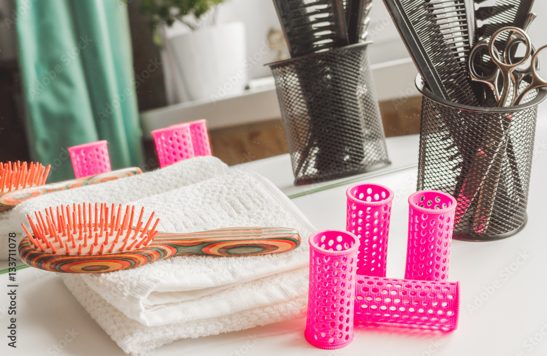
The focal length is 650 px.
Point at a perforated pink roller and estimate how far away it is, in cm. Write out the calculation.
Location: (331, 288)
Opposite edges: (328, 348), (335, 230)
Size in the image = sqrt((335 - 328)^2 + (348 - 230)^2) = 118 px
True size ≈ 7.1 cm
Depth = focal length * true size / size in the image = 650 * 7.1 / 118 = 39.1 cm
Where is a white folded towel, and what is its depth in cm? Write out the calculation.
Location: (208, 273)
Opposite edges: (112, 304), (295, 206)
Size in the image = sqrt((295 - 112)^2 + (304 - 206)^2) = 208 px
True size ≈ 13.6 cm
Depth = focal length * true size / size in the image = 650 * 13.6 / 208 = 42.5 cm
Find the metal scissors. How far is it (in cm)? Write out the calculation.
Location: (502, 62)
Opposite edges: (498, 106), (513, 27)
Size in the image = sqrt((513 - 498)^2 + (106 - 27)^2) = 80 px
True size ≈ 6.0 cm
Depth = focal length * true size / size in the image = 650 * 6.0 / 80 = 48.8 cm
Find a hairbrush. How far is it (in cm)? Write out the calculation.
Location: (130, 242)
Opposite edges: (23, 240), (298, 242)
Size in the image = sqrt((298 - 23)^2 + (242 - 240)^2) = 275 px
True size ≈ 17.6 cm
Depth = focal length * true size / size in the image = 650 * 17.6 / 275 = 41.6 cm
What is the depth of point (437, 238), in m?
0.417
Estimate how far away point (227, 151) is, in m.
0.549
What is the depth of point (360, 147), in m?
0.588
